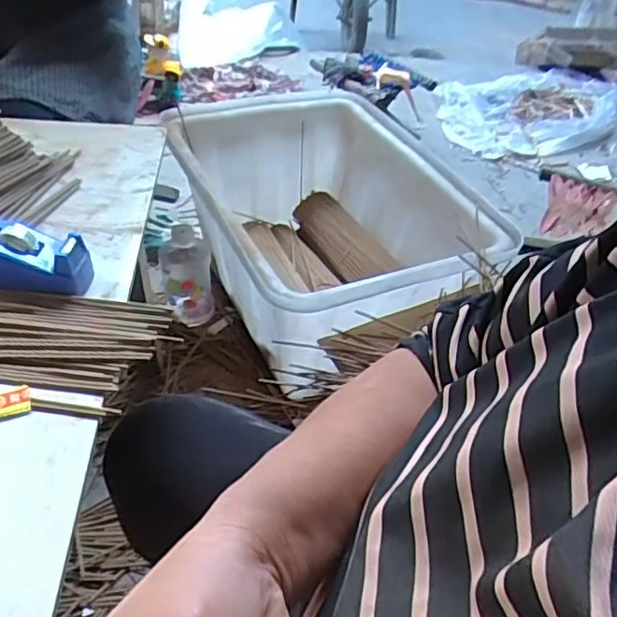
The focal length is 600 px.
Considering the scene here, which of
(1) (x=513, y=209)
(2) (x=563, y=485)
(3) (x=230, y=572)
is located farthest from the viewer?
(1) (x=513, y=209)

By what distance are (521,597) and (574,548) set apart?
0.098ft

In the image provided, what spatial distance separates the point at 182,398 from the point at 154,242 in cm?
76.8

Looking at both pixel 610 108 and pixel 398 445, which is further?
pixel 610 108

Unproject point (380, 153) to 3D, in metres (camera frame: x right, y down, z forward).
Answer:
(0.145, -0.314, 1.224)

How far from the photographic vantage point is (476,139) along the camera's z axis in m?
1.751

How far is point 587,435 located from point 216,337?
3.074 feet

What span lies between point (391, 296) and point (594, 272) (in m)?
0.590

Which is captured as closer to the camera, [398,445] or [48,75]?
[398,445]

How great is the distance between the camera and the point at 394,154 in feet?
3.909

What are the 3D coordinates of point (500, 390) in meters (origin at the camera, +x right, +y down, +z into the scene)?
(0.079, 0.034, 0.249)

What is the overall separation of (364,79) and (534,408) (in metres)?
1.487

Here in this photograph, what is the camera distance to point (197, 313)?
1.124m

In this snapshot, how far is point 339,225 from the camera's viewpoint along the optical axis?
121.9 centimetres

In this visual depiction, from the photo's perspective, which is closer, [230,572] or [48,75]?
[230,572]

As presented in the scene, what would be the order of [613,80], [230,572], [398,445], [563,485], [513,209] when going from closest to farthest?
[563,485]
[230,572]
[398,445]
[513,209]
[613,80]

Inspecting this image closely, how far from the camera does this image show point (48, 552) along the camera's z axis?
400mm

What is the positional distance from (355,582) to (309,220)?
1.061 metres

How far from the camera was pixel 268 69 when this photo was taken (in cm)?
192.7

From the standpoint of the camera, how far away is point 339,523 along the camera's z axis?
0.289 metres

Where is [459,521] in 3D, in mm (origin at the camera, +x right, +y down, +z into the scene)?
(56, 79, 224)

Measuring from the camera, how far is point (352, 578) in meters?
0.239

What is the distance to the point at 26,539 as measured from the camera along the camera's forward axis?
0.409 m
